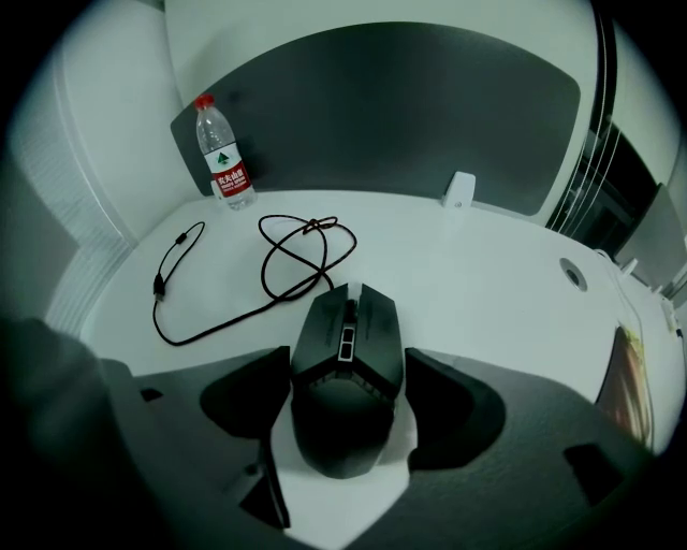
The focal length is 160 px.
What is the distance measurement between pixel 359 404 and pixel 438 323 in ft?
0.294

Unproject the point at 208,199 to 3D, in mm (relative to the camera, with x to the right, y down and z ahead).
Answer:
(-401, -213, 365)

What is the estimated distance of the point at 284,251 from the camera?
186 mm

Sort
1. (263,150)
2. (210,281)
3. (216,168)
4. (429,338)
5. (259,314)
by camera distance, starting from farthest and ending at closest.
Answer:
1. (263,150)
2. (216,168)
3. (210,281)
4. (259,314)
5. (429,338)

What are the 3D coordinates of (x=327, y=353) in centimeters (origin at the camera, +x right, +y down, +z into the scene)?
(-1.0, 4.6, 8.5)

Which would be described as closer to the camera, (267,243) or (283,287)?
(283,287)

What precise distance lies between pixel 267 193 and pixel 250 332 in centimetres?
29.5

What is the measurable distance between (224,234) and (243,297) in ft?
0.492

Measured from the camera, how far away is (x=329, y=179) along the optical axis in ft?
0.853

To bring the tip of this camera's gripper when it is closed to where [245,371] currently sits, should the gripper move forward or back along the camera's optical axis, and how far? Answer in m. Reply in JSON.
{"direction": "back", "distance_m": 0.050}

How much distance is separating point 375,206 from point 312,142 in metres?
0.143

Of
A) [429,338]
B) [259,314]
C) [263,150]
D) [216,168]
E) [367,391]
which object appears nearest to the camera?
[367,391]

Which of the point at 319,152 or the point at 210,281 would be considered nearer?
the point at 210,281

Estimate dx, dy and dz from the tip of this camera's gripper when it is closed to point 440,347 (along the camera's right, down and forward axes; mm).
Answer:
(80, 5, 1)

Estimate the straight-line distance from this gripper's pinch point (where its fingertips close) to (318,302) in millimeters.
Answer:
35

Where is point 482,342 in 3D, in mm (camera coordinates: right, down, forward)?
(113, 58, 104)

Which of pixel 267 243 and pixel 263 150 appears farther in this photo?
pixel 263 150

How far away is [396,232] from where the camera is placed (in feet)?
0.623

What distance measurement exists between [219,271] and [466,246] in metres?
0.311

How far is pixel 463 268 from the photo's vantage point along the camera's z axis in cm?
14.9

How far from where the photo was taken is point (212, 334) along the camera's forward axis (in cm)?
12.7

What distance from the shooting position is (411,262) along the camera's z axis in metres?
0.160

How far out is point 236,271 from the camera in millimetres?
175

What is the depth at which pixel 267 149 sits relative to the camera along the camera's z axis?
23.3 centimetres

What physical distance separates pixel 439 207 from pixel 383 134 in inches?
5.28

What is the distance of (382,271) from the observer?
0.157 m

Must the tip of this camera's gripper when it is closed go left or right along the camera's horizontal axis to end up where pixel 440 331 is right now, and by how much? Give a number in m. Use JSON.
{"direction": "right", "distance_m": 0.084}
